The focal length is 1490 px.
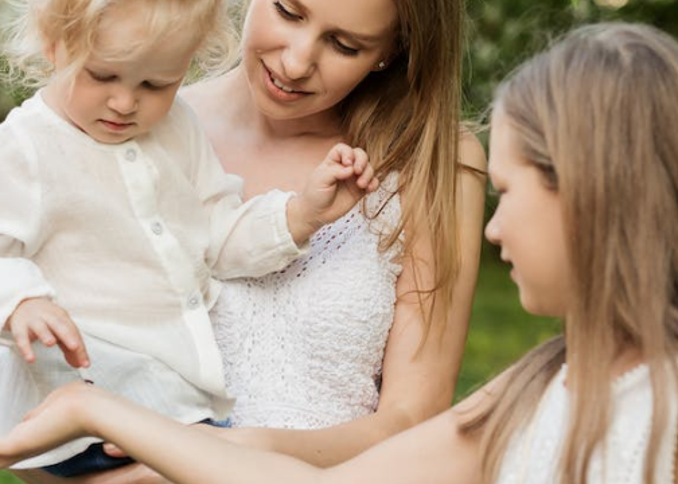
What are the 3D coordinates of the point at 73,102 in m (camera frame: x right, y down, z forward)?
(-0.39, -0.21, 2.23)

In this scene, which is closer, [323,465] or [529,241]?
[529,241]

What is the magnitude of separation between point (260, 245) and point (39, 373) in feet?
1.30

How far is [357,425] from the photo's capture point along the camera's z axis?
7.65 feet

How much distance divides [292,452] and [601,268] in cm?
71

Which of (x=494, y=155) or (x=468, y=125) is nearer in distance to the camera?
(x=494, y=155)

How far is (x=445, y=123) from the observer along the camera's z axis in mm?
2462

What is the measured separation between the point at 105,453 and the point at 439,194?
0.67 meters

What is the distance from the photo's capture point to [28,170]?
2.19 meters

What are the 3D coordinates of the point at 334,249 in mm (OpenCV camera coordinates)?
(-8, 12, 2489)

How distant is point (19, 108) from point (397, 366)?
720 mm

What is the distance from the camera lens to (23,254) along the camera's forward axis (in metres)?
2.20

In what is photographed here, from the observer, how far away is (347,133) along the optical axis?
102 inches

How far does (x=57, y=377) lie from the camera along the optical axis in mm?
2246

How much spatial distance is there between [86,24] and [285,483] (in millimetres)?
735

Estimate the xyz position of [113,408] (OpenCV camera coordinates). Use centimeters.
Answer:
(-28, 21, 191)

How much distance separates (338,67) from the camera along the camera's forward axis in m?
2.35

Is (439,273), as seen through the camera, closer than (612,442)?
No

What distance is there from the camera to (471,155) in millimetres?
2493

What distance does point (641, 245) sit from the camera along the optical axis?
1670 mm

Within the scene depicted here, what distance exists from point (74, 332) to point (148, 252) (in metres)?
0.29
